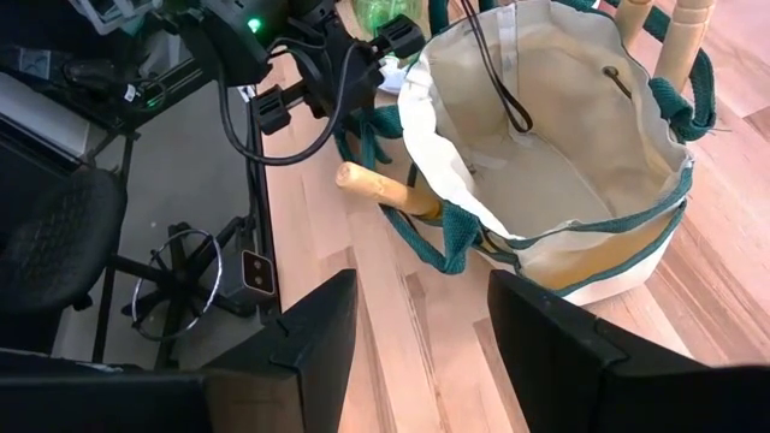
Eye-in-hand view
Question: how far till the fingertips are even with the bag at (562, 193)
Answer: ~0.235 metres

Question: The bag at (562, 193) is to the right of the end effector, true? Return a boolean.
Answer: true

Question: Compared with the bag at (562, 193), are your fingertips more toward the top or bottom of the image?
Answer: bottom

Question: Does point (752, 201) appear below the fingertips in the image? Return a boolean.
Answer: false

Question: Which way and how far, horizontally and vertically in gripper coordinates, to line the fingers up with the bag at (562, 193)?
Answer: right by 0.140 metres, down by 0.046 metres

